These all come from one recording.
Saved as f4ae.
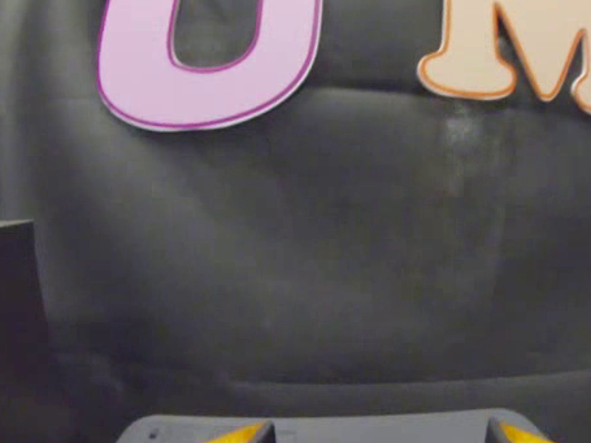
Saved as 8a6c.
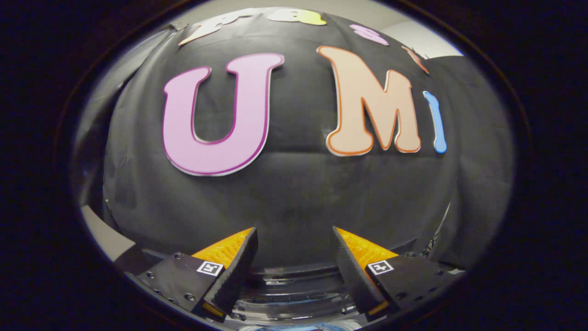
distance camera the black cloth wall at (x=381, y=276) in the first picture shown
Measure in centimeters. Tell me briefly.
It's roughly 44.9 centimetres from the lens.
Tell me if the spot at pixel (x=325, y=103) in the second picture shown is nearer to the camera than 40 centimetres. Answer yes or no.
Yes
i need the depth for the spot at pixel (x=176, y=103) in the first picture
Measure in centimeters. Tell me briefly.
Approximately 43.8 centimetres.
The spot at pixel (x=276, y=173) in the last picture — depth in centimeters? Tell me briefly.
It's roughly 27.3 centimetres from the lens.
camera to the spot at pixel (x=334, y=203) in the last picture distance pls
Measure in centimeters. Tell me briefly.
Close to 30.0 centimetres.
